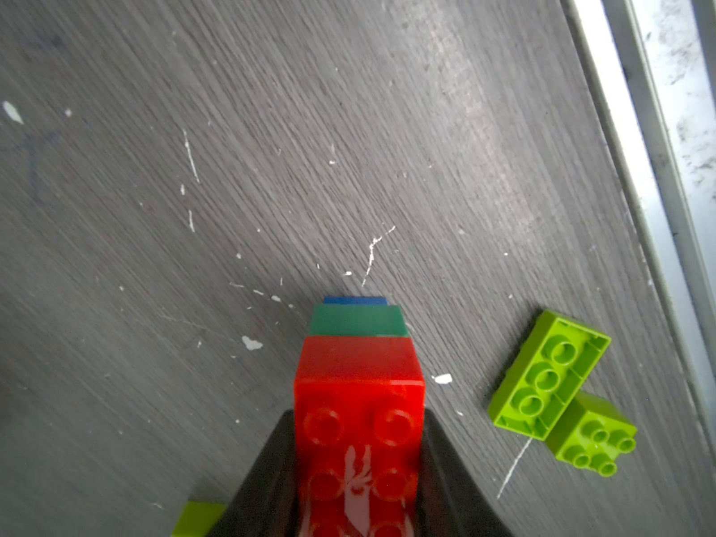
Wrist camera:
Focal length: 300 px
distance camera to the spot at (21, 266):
14 cm
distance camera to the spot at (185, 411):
17 cm
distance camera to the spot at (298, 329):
16 cm
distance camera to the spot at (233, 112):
12 cm
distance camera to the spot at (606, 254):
15 cm
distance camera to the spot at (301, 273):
15 cm
